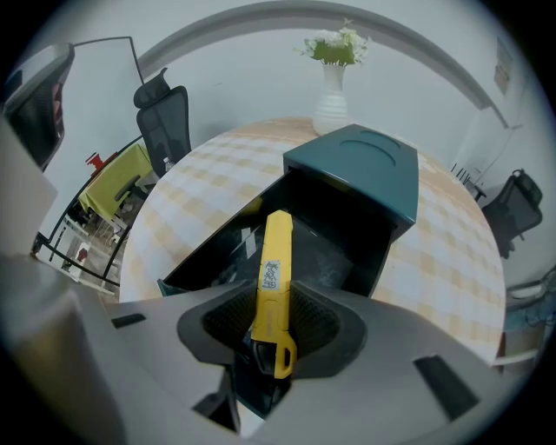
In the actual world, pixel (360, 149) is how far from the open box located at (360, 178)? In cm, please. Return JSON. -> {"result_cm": 7.4}
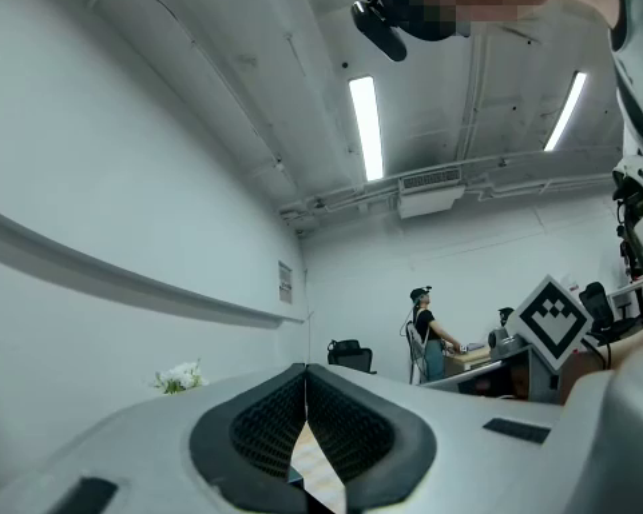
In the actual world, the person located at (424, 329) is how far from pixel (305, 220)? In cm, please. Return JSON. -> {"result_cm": 232.9}
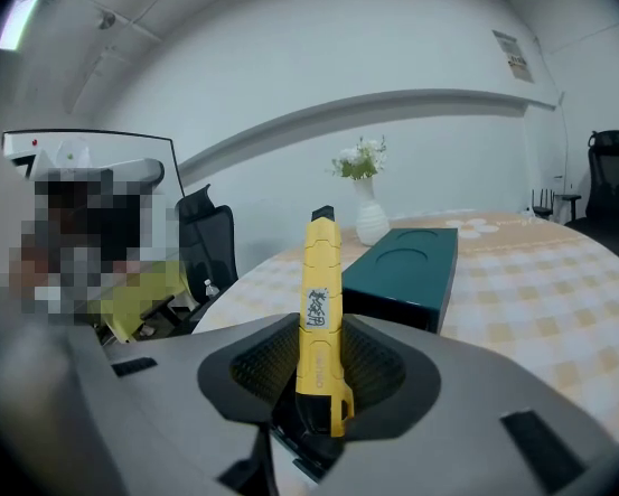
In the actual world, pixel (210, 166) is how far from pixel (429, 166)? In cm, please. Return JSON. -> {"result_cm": 172.5}
